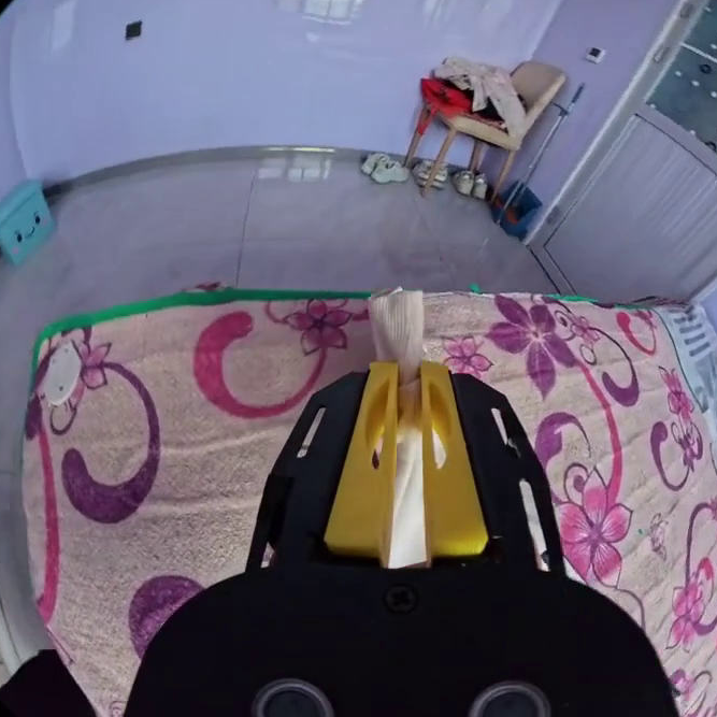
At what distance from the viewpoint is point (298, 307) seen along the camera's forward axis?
13.42 inches

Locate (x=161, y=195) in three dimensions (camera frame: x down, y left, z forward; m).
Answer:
(-0.867, 1.093, 1.362)

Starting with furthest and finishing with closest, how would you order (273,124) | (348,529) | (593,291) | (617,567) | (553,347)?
(273,124) > (593,291) > (553,347) > (617,567) > (348,529)

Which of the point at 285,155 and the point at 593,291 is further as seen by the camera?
the point at 285,155

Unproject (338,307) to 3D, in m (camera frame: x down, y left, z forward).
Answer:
(-0.057, 0.024, 0.351)

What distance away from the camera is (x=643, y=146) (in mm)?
774

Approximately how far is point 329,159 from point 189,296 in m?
1.823

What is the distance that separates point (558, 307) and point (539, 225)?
1.406m

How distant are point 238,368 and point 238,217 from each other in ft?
4.308

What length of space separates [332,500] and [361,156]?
2.142 m

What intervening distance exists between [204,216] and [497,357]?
1.485 m

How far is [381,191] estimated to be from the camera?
161.1cm

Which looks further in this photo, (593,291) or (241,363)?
(593,291)

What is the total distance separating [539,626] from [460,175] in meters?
2.205

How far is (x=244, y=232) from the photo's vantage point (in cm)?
128.5

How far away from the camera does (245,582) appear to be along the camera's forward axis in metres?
0.049

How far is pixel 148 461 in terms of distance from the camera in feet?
0.781

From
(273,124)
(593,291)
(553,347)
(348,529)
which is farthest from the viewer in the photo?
(273,124)

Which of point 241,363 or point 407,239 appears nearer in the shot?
point 241,363

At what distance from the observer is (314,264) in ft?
4.073

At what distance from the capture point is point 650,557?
242 millimetres

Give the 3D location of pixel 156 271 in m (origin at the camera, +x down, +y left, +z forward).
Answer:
(-0.356, 0.848, 1.115)

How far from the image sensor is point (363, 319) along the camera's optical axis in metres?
0.348
